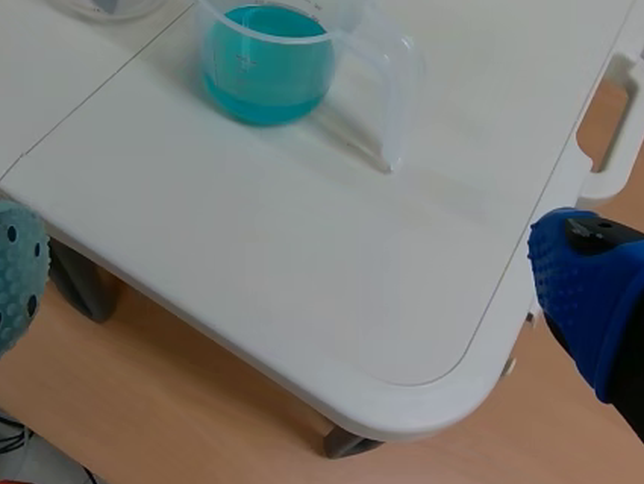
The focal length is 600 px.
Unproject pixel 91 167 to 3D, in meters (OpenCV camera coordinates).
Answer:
(-0.130, -0.042, 0.338)

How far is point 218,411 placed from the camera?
0.517 metres

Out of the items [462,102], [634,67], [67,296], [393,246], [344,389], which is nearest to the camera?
[344,389]

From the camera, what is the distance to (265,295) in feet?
1.059

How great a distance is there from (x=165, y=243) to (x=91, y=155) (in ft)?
0.230

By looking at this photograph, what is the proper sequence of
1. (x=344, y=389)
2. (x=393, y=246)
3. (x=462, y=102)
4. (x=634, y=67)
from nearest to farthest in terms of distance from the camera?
(x=344, y=389)
(x=393, y=246)
(x=462, y=102)
(x=634, y=67)

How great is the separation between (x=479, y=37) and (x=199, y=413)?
1.245 feet

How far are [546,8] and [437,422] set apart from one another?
1.104 feet

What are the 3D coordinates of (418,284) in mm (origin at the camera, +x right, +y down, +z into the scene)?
(55, 24, 340)

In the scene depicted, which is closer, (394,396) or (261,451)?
(394,396)

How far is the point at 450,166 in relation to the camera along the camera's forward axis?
1.237 feet

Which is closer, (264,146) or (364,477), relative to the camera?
(264,146)

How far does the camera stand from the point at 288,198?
349 mm

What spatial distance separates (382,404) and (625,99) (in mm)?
339

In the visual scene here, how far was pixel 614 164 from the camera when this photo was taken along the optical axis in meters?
0.424

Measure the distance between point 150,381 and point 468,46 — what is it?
376 mm

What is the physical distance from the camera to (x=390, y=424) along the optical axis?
0.304 meters

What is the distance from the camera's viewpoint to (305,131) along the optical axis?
0.370m

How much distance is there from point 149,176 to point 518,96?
0.844 feet

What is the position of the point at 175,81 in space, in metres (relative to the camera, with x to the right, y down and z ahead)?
(-0.092, -0.101, 0.371)

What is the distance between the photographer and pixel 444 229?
1.171 ft

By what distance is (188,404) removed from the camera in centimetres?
51.5
